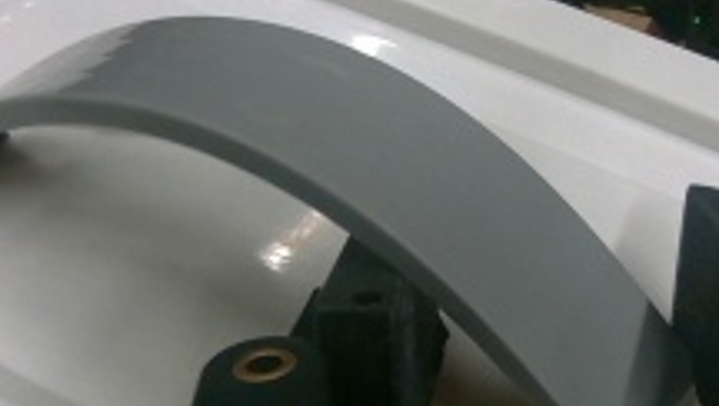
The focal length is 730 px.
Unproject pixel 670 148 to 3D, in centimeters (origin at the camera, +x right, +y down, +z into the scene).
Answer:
(6.3, -1.1, 13.9)

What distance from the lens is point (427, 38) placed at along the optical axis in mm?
156

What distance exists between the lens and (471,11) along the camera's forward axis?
150mm

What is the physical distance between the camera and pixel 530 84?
0.149 m

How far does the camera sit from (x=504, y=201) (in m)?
0.093

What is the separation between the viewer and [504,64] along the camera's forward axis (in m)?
0.151

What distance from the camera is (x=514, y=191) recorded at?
0.312 ft

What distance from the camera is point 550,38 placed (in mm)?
146

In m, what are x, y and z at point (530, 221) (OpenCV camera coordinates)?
(0.023, 0.002, 0.093)

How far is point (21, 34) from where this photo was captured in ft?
0.526

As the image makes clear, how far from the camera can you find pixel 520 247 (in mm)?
90

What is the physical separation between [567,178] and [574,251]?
1.81 inches

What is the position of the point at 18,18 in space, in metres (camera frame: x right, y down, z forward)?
(-0.068, -0.037, 0.163)
